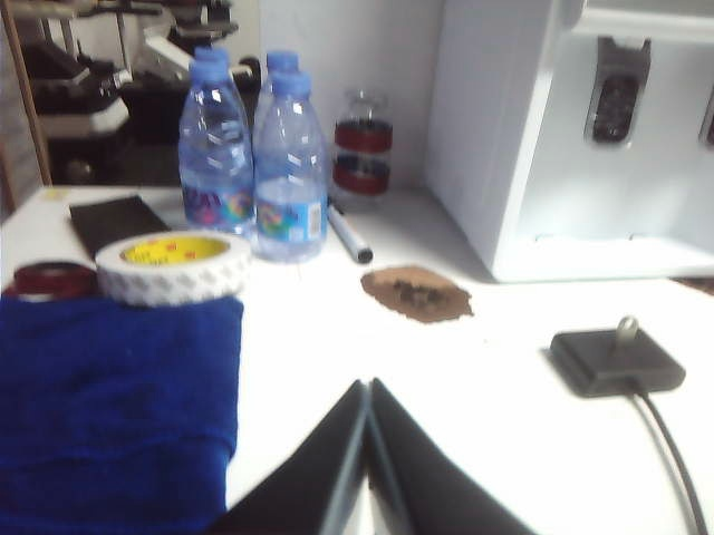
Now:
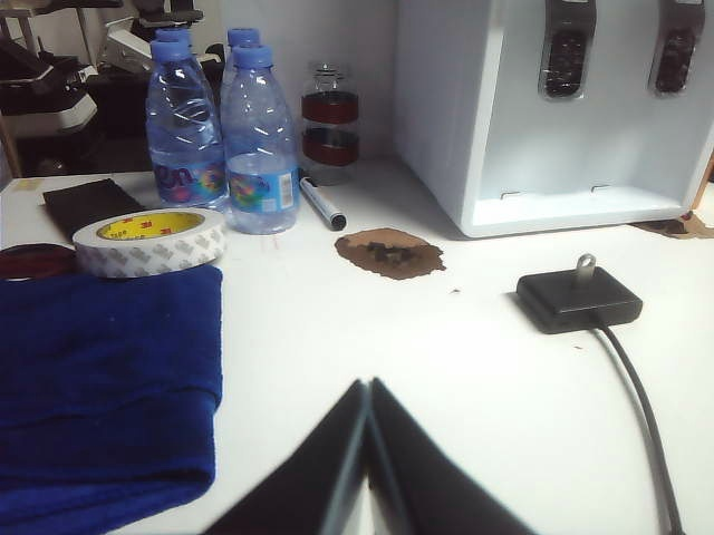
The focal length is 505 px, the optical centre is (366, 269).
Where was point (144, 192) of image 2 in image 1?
[170, 210]
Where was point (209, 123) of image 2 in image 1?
[241, 146]
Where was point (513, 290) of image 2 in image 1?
[547, 345]
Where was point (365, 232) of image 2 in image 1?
[392, 268]
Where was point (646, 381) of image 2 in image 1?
[690, 461]
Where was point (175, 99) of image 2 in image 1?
[209, 121]
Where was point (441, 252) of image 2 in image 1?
[470, 295]
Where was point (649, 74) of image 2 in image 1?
[701, 127]
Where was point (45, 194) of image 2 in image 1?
[71, 208]
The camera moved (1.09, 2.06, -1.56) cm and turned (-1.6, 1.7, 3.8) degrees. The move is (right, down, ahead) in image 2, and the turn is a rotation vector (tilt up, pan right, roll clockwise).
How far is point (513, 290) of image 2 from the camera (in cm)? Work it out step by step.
In image 1: (547, 345)
Lens distortion: small
With the camera's turn undone = (547, 345) rotated by (1.6, -1.7, -3.8) degrees = (534, 318)
Disparity in y = 318 - 290 = 28 px
Pixels from centre = 318 - 269 = 49 px
Depth = (focal length · move down - pixels from centre · move ahead) / disparity = (505 · 2.06 - 49 · (-1.56)) / 28 = (1040.3 - (-76.44)) / 28 = 1116.74 / 28 = 39.9 cm
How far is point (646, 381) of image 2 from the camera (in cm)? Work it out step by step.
In image 1: (690, 461)
Lens distortion: small
With the camera's turn undone = (690, 461) rotated by (1.6, -1.7, -3.8) degrees = (677, 421)
Disparity in y = 421 - 381 = 40 px
Pixels from centre = 421 - 269 = 152 px
Depth = (focal length · move down - pixels from centre · move ahead) / disparity = (505 · 2.06 - 152 · (-1.56)) / 40 = (1040.3 - (-237.12)) / 40 = 1277.42 / 40 = 31.9 cm
